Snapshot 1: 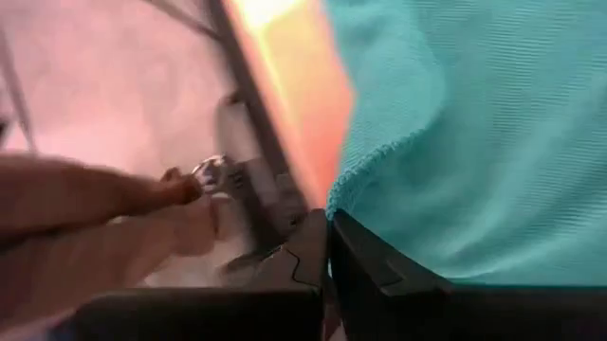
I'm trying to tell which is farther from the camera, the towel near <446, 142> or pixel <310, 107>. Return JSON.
{"result": "pixel <310, 107>"}
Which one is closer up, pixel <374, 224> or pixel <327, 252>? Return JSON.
{"result": "pixel <327, 252>"}
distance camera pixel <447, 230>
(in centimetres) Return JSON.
{"result_cm": 13.0}
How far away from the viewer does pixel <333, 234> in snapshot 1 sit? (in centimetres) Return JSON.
{"result_cm": 8.8}
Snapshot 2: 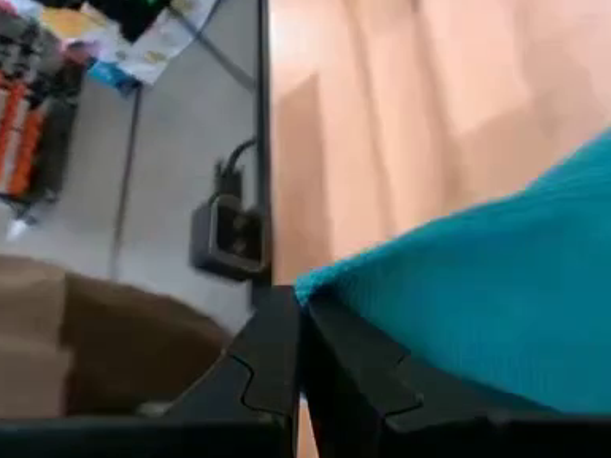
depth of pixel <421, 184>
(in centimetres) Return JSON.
{"result_cm": 28.5}
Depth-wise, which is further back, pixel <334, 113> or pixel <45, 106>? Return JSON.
{"result": "pixel <45, 106>"}
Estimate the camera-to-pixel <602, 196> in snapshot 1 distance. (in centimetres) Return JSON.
{"result_cm": 10.7}
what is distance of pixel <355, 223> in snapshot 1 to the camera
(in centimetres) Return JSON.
{"result_cm": 9.2}
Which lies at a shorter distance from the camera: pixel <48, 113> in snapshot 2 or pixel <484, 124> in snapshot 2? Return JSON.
{"result": "pixel <484, 124> in snapshot 2"}
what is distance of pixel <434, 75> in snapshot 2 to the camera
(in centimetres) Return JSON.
{"result_cm": 30.3}
